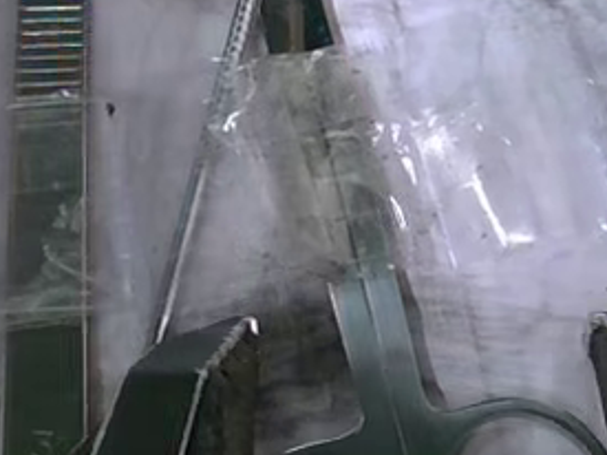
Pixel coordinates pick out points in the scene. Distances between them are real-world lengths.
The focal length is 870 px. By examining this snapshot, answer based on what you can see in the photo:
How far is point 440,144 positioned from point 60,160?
4.9 cm

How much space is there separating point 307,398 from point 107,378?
2.3cm

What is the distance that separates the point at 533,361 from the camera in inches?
4.04

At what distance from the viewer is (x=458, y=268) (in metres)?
0.107

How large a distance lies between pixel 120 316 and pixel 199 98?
1.22 inches

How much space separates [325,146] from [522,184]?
2.6 centimetres

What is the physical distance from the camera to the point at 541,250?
0.108 m

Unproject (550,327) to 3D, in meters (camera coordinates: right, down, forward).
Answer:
(0.030, 0.012, 0.104)

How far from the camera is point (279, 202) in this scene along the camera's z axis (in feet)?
0.360

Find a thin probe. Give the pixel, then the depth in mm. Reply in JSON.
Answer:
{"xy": [210, 135], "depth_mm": 113}

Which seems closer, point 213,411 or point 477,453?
point 213,411

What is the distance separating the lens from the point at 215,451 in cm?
7.5

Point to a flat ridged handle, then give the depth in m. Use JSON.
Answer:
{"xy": [47, 191], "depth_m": 0.109}

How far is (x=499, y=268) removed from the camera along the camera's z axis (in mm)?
107

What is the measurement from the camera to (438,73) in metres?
0.117

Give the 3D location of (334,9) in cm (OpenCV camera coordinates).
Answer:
(0.4, -3.0, 12.1)

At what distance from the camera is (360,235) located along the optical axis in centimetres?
10.8
